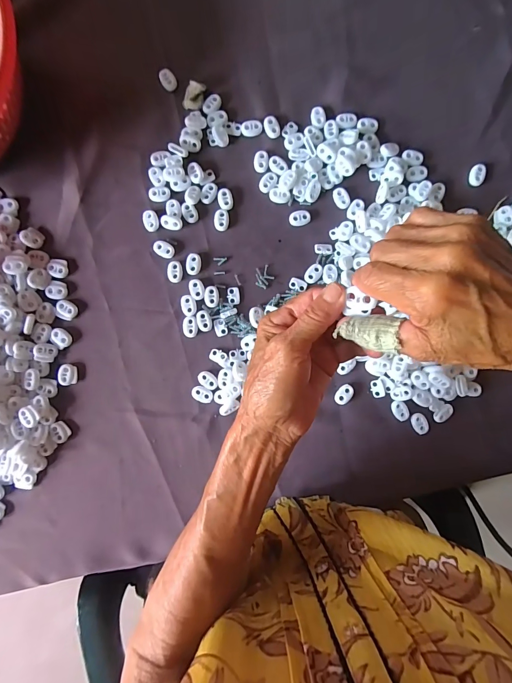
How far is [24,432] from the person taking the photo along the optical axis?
35.6 centimetres

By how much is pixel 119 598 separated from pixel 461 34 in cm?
74.2

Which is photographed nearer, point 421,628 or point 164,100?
point 421,628

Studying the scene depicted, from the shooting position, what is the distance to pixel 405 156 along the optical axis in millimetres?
373

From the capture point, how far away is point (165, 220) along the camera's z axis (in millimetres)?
366

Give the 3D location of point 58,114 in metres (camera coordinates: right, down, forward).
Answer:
(-0.206, -0.236, 0.362)

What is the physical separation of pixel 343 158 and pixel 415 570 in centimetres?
38.2

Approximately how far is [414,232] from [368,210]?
0.605ft

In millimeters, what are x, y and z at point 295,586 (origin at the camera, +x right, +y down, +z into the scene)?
(34, 207, 295)

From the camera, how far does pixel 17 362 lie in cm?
35.6

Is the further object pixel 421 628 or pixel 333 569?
pixel 333 569

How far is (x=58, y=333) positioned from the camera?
1.206 ft

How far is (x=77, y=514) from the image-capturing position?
1.211ft

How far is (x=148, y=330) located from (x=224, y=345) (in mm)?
83

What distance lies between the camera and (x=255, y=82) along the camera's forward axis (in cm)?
37.6

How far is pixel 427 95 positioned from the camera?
37.9 centimetres

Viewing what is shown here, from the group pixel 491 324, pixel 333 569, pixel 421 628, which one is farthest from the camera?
pixel 333 569

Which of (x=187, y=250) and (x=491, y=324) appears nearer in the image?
(x=491, y=324)

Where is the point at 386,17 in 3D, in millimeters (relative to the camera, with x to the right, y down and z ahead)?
(142, -352, 378)

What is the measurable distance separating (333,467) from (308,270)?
8.40 inches

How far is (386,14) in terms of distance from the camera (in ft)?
1.240

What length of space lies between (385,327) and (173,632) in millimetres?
260

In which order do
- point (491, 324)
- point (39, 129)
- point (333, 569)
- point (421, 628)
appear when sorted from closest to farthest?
point (491, 324)
point (421, 628)
point (333, 569)
point (39, 129)
